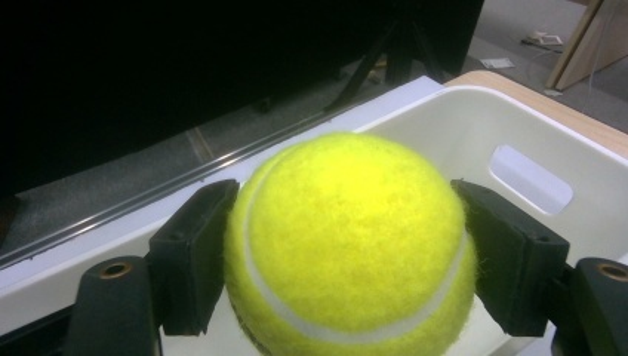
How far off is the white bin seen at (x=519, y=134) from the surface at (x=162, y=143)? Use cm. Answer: Approximately 137.6 cm.
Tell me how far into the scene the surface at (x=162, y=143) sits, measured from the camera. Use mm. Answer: Approximately 1319 mm.
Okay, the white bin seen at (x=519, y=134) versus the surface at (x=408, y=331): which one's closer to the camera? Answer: The surface at (x=408, y=331).
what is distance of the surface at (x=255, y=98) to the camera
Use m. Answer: Approximately 1.260 m.
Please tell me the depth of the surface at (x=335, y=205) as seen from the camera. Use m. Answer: Approximately 0.064 m.
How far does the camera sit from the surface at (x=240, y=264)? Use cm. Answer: Approximately 7.1 cm.
